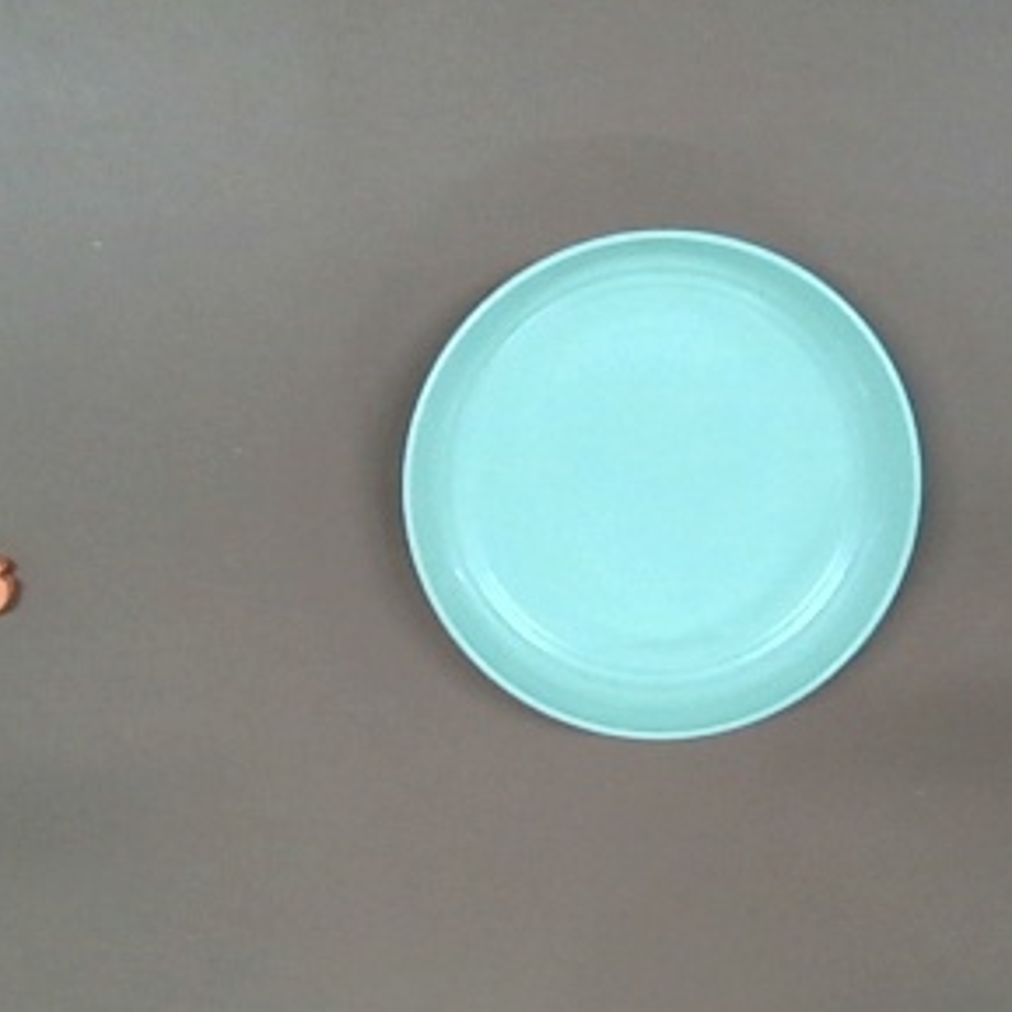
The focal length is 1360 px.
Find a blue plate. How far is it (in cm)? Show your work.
Pixel: (660, 442)
Opposite edges: (404, 484), (919, 484)
Size in the image = 919 − 404 = 515 px
Physical size ≈ 19.7 cm
Distance from the camera = focal length × physical size ÷ size in the image = 1360 × 19.7 ÷ 515 = 52.0 cm
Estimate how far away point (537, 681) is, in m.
0.545
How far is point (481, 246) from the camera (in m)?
0.522
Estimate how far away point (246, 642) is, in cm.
56.2
